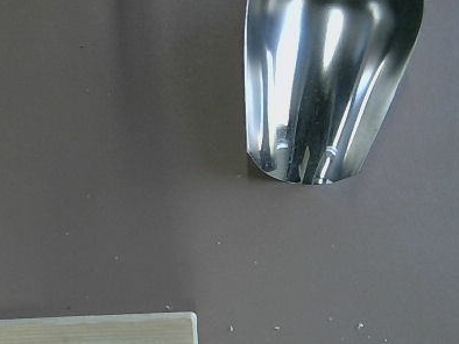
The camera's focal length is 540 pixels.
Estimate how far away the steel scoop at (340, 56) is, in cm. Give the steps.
Actual size ≈ 9.2 cm
Edge pixels: (244, 56), (409, 56)
Size in the image = 409 - 244 = 165 px
Distance = focal length · actual size / size in the image = 540 · 9.2 / 165 = 30.1 cm
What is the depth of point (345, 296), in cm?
33.8
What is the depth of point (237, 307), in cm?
34.4
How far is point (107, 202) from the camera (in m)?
0.35
